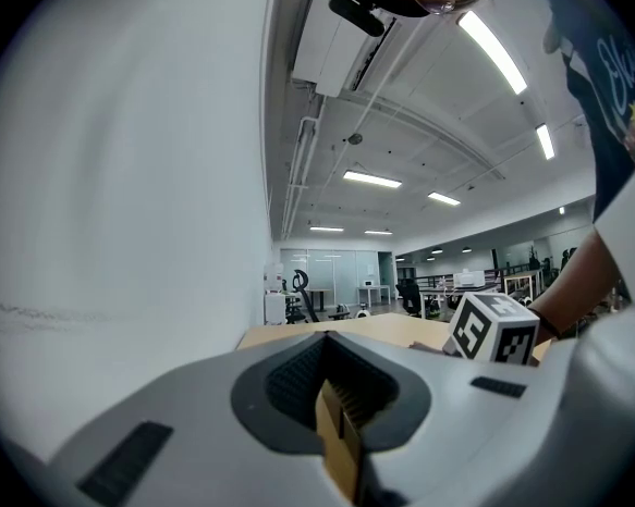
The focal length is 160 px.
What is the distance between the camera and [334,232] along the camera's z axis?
5.558 metres

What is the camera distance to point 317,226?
5461 mm

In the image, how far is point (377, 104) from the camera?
5.876ft

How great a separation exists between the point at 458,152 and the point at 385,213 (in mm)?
3205

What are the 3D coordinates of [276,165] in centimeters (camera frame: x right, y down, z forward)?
(-83.0, -174.4, 299.3)

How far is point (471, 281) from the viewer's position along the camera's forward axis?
1.968 m

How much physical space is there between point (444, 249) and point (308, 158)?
5.419 m

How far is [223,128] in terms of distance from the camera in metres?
0.423

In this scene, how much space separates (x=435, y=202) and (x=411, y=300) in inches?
149.86

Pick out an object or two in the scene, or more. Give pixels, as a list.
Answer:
- tan strip (338, 448)
- white wall (115, 214)

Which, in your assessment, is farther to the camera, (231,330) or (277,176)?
(277,176)

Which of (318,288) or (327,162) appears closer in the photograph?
(327,162)

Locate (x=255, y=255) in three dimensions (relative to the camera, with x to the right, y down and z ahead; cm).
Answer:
(-58.7, 1.6, 150.2)

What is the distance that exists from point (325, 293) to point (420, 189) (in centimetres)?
433.2

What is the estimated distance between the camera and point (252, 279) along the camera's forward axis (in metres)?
1.297

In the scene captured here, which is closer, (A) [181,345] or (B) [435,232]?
(A) [181,345]

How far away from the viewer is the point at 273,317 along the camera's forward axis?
2.209 metres

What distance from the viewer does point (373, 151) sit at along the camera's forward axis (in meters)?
2.862
